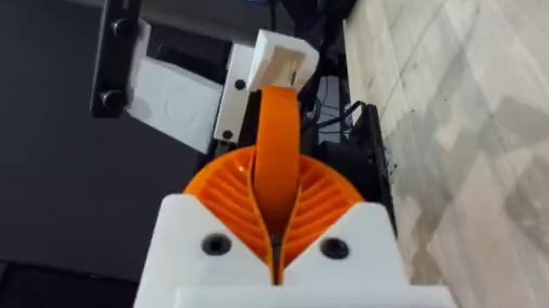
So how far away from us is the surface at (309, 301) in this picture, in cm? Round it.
I'd estimate 11 cm.
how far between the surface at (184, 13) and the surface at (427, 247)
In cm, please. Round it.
About 310 cm.
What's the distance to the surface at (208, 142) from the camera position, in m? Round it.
Close to 0.32 m.
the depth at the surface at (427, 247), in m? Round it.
0.34 m or so.
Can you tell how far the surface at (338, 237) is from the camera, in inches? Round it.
It's about 6 in away.
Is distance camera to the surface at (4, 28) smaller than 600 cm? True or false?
True
